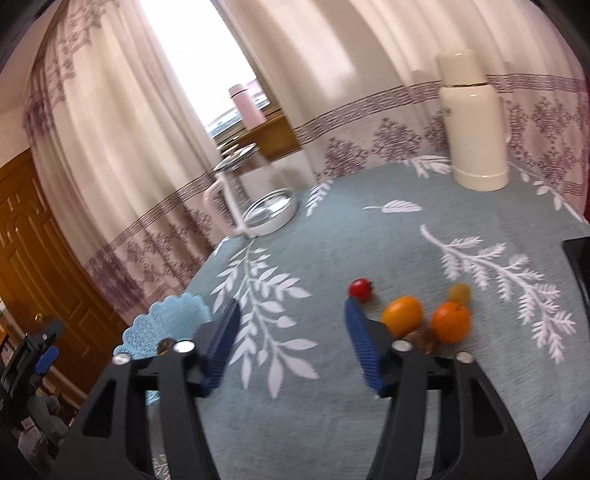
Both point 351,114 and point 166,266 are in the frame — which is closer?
point 351,114

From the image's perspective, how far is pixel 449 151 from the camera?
0.43 meters

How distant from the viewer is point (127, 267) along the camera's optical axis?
106.4cm

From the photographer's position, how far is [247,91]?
1.913 ft

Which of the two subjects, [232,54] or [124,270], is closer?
[232,54]

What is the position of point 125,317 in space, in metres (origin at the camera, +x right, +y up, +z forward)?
(-1.226, -0.542, 1.263)

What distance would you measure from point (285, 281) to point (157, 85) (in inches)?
29.77

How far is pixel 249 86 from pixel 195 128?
0.26 meters

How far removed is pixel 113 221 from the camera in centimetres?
97.5

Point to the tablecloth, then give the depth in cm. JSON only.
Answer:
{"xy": [332, 406], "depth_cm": 17.3}

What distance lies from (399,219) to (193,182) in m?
0.65

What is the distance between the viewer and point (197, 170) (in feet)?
2.21

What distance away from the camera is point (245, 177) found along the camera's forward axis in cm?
52.1

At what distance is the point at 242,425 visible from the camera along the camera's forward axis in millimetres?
182

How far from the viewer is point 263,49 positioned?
0.41 meters

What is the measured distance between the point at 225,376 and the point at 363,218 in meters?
0.34

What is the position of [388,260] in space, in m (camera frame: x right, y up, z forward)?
(0.128, -0.023, 0.288)

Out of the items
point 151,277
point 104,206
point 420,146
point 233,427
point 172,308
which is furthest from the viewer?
point 151,277
